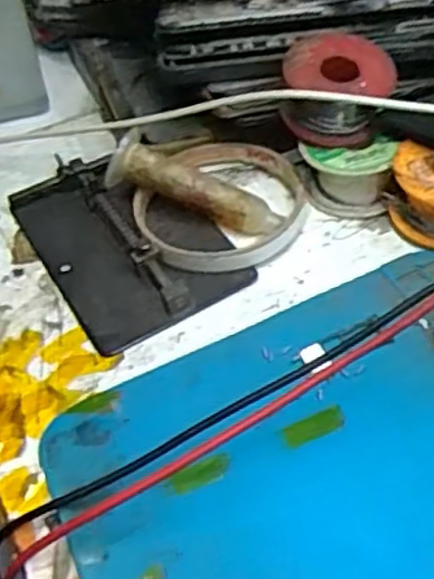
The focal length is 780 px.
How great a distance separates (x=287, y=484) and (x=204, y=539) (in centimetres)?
3.6

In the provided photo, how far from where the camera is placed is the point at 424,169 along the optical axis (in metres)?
0.34

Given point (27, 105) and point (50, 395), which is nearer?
point (50, 395)

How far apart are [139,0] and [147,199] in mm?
130

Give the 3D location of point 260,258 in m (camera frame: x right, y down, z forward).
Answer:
(0.020, -0.014, 0.357)

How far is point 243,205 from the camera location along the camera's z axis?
36.6 centimetres

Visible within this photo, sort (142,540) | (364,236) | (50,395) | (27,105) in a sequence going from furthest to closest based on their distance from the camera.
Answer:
(27,105) → (364,236) → (50,395) → (142,540)

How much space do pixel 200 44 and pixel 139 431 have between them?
204mm

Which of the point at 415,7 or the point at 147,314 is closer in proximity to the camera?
the point at 147,314

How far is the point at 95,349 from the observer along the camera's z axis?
1.125 feet

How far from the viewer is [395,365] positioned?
0.31 metres

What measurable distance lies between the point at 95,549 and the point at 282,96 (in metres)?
0.21

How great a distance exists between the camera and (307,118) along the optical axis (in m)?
0.37

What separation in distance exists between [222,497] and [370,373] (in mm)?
78

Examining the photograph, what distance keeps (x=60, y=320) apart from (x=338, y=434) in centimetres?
13.6

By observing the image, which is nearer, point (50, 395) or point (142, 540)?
point (142, 540)

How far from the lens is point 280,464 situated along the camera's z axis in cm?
29.4

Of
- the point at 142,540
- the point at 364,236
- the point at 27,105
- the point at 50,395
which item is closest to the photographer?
the point at 142,540

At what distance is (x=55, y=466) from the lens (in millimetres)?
301

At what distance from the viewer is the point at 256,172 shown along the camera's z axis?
0.41m

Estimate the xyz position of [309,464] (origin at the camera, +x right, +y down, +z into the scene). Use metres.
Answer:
(0.035, 0.065, 0.292)

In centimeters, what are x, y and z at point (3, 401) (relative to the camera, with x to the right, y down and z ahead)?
(-8.7, 4.6, 32.5)

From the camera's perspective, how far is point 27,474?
0.30 metres
